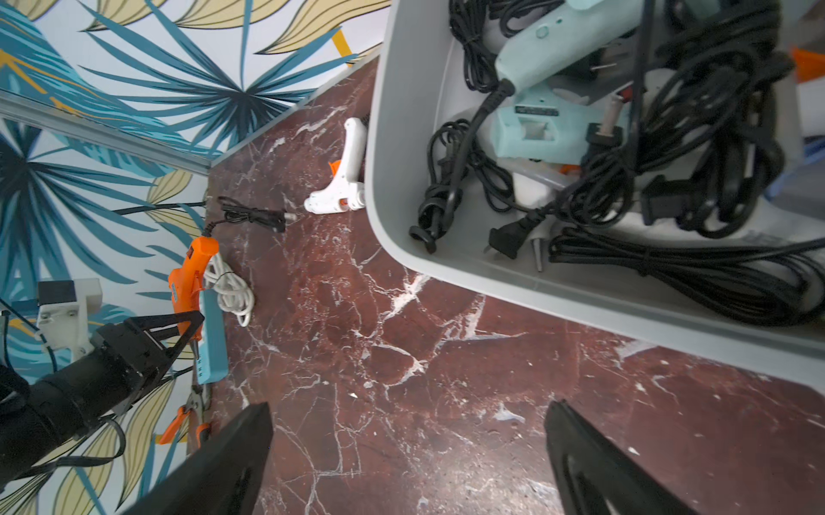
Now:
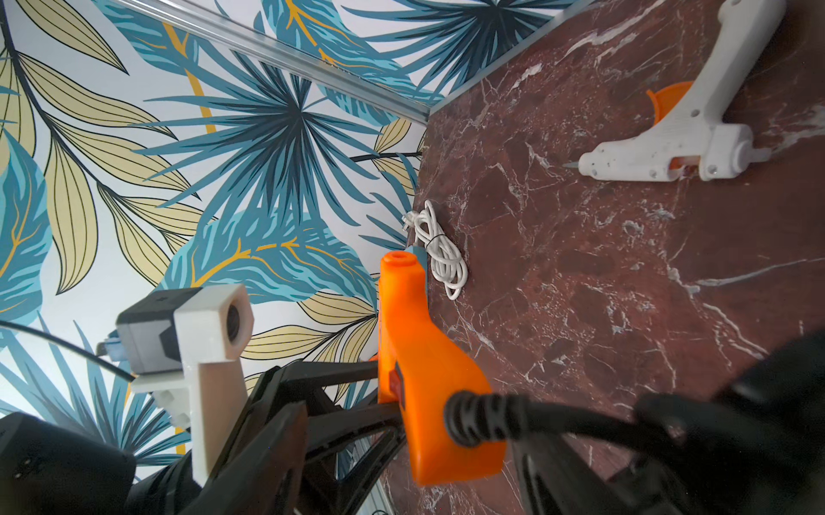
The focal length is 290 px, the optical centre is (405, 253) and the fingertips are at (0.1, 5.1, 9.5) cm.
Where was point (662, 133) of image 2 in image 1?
[334, 186]
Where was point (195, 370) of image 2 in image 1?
out of view
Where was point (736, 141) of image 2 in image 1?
[357, 190]
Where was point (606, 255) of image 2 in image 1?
[328, 260]
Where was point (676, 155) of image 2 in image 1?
[340, 197]
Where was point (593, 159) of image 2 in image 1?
[310, 201]
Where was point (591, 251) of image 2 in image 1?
[322, 259]
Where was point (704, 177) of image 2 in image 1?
[352, 208]
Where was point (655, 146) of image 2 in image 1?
[332, 193]
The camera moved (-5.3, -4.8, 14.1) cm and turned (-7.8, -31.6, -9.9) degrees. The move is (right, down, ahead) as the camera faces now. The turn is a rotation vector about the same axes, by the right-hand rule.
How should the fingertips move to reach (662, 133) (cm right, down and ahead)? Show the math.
Match in image 1: (334, 186)
Lens distortion: small
Corrected for the turn = (334, 186) rotated by (7.8, 31.6, 9.9) degrees = (516, 142)
Shift in x = 516 - 662 = -146 px
Pixels from centre = 516 - 405 = 111 px
Depth = (focal length * move right - pixels from centre * move ahead) / shift = (290 * (-5.3) - 111 * 14.1) / (-146) = (-1537 - 1565.1) / (-146) = -3102.1 / (-146) = 21.2 cm
Right of the camera: about 18.9 cm
Down from the camera: about -8.3 cm
Offset = (right, down, depth) - fingertips = (18.9, -8.3, 21.2) - (0.1, 5.1, 9.5) = (18.8, -13.4, 11.7) cm
Between the fingers? no
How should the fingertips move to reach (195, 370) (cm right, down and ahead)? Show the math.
Match in image 1: out of view, so can't triangulate
Depth: about 13.5 cm
Right of the camera: about -9.8 cm
Down from the camera: about 5.1 cm
Offset = (right, down, depth) - fingertips = (-9.8, 5.1, 13.5) - (0.1, 5.1, 9.5) = (-9.9, 0.0, 4.0) cm
Between the fingers? no
